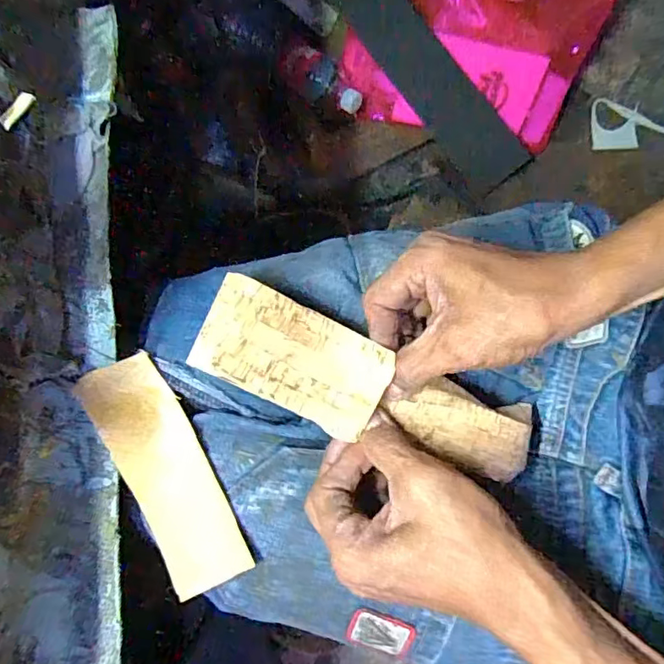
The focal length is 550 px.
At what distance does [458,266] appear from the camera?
292mm

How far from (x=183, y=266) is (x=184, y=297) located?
1.771 feet

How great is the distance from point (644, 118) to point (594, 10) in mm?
265

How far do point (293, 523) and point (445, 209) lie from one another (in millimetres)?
768

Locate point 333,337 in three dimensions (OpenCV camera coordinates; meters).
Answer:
(0.001, 0.004, 0.340)

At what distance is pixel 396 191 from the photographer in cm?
98.6

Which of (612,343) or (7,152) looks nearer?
(7,152)

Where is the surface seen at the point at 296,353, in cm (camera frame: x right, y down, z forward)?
(-2.1, 1.3, 33.1)

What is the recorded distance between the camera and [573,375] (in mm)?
366

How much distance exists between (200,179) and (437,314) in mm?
692

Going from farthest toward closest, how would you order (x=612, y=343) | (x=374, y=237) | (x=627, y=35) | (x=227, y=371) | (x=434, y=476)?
(x=627, y=35) → (x=374, y=237) → (x=612, y=343) → (x=227, y=371) → (x=434, y=476)

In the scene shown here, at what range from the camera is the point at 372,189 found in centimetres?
97.8

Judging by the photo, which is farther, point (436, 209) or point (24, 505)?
point (436, 209)

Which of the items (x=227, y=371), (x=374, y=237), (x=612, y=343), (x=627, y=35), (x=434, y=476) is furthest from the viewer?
(x=627, y=35)

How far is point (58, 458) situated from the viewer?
1.153ft

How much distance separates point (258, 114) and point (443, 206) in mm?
363

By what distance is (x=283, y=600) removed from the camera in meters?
0.357

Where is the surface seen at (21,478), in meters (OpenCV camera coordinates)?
(-0.181, 0.085, 0.324)

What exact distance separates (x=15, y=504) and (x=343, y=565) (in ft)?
0.623

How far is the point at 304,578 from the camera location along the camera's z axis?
0.352 meters

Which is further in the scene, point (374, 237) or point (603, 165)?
point (603, 165)

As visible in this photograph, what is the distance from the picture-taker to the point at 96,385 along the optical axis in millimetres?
359

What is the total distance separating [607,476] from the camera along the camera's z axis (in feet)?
1.093
